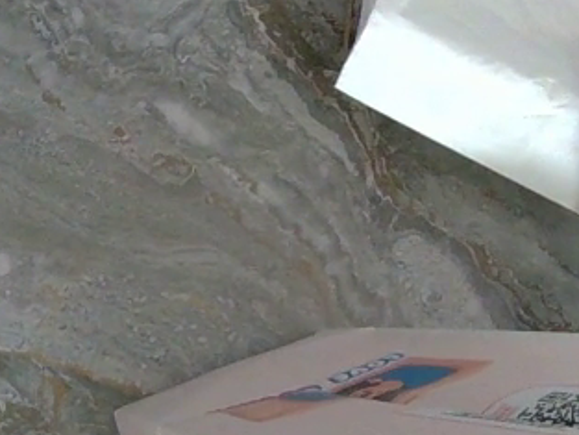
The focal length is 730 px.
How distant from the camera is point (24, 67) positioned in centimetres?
35.8

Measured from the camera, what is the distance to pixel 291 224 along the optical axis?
396 mm

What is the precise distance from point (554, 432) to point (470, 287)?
1.103 ft

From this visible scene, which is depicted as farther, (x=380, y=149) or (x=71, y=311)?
(x=380, y=149)

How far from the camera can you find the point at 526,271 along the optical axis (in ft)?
1.492

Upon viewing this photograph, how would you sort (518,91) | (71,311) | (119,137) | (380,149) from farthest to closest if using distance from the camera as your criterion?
(380,149), (518,91), (119,137), (71,311)

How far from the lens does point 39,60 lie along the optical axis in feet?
1.186

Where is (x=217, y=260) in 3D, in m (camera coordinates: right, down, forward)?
(-0.036, 0.022, 0.376)

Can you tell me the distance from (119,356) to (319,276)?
4.49 inches

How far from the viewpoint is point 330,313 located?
0.395 metres

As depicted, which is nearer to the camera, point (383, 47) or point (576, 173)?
point (383, 47)

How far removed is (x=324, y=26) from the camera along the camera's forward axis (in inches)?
16.94

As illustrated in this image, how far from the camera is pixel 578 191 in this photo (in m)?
0.428

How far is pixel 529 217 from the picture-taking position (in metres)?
0.465

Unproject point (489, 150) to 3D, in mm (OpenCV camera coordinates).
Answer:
(112, -37, 405)

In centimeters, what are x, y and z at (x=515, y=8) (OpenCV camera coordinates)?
(13.5, -12.5, 43.6)

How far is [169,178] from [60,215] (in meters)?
0.056

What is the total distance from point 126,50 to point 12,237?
11.1 cm

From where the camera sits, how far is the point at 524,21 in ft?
1.444

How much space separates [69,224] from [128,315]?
51mm

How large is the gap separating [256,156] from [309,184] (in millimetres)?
34

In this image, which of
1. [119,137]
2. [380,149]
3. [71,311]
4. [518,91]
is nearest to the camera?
[71,311]
